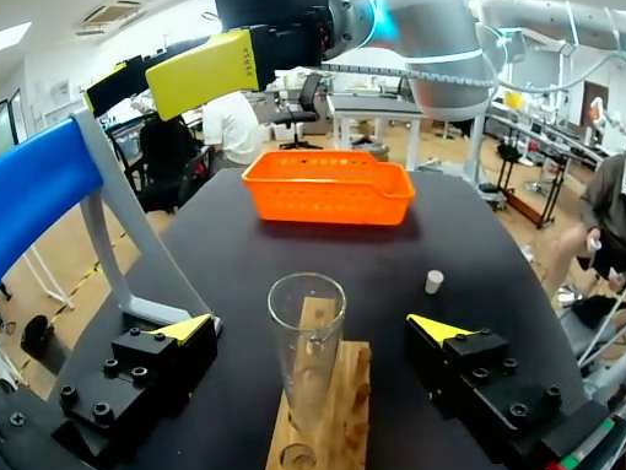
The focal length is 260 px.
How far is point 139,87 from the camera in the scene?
0.405ft

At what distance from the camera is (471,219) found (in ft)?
1.50

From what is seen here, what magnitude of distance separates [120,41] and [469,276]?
5994 millimetres

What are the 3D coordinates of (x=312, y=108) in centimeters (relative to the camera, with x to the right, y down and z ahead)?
(-0.2, -139.3, 264.0)

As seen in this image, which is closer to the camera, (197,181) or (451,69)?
(451,69)

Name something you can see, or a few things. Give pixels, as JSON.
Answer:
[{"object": "wooden rack", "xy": [330, 409]}]

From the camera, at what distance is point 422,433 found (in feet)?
0.58

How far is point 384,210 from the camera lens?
0.42 meters

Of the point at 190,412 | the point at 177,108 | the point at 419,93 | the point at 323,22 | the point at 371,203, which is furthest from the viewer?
the point at 371,203

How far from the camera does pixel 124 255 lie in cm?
158.2

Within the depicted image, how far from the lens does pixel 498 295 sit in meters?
0.30

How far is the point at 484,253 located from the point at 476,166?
7.124 ft

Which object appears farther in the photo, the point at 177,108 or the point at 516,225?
the point at 516,225

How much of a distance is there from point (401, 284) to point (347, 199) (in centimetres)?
16.2

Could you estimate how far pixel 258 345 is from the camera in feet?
0.90

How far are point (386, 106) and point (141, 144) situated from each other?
62.13 inches

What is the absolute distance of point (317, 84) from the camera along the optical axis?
253.4 cm

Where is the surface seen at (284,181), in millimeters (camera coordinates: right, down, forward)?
(-46, -86, 409)
